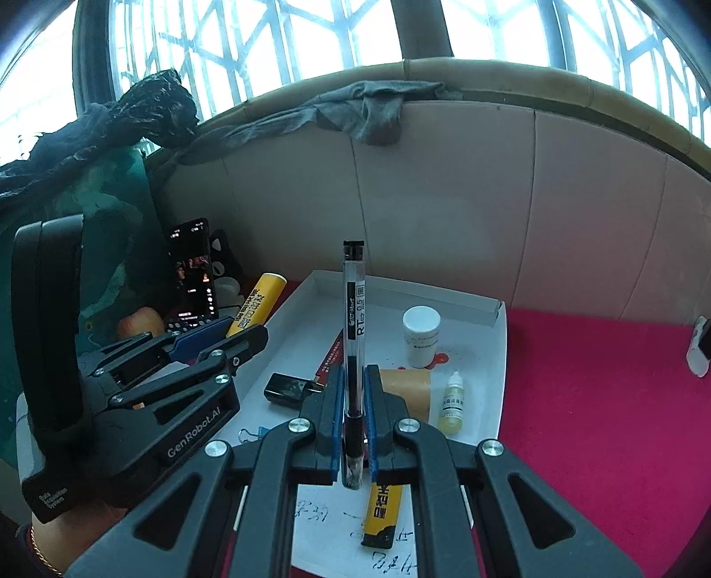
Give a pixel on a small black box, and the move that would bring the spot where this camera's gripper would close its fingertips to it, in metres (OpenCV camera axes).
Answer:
(286, 388), offset (-0.067, 0.050, 0.127)

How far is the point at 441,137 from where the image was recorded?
0.229 m

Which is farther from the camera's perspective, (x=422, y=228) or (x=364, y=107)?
(x=422, y=228)

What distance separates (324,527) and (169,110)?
530mm

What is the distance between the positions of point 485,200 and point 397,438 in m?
0.266

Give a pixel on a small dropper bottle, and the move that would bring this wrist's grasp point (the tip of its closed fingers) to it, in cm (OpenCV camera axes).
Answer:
[453, 402], offset (8.8, 5.4, 9.1)

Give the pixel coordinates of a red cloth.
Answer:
(599, 400)

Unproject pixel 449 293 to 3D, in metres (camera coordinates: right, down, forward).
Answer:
(0.111, -0.008, 0.305)

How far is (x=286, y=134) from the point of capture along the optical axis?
27.4cm

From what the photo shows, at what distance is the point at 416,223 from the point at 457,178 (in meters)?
0.074

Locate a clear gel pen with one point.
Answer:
(354, 320)

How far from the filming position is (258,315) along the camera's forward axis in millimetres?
182

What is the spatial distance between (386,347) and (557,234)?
9.50 inches

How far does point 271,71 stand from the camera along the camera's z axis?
1.285ft

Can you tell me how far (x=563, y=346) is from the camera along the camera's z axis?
0.844 feet

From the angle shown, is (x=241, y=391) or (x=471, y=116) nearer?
(x=471, y=116)

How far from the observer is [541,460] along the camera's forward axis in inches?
6.76

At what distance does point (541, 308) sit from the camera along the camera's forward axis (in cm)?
30.5

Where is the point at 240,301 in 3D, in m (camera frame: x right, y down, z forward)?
(-0.173, 0.001, 0.396)

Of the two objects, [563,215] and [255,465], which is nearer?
[255,465]

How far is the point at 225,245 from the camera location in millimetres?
353
